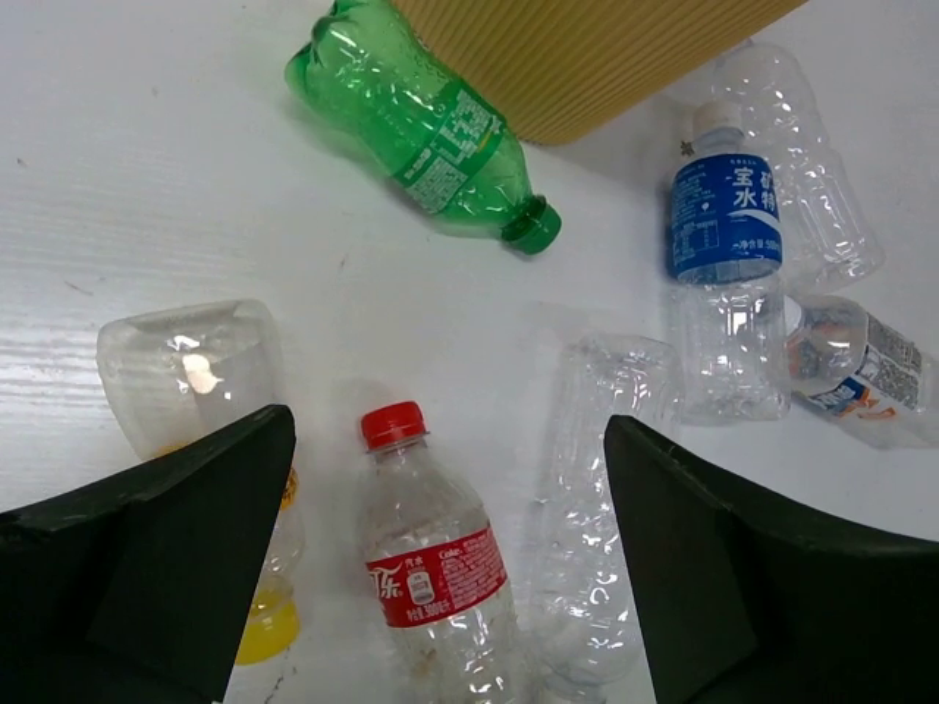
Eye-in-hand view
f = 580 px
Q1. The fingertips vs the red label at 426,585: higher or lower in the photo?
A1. In the photo, the fingertips appear higher than the red label at 426,585.

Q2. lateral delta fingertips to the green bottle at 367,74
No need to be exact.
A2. 4 cm left, approximately.

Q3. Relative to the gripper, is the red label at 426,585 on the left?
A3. yes

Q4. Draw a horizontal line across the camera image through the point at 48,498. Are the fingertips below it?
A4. No.

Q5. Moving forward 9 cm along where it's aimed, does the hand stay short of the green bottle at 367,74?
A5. yes

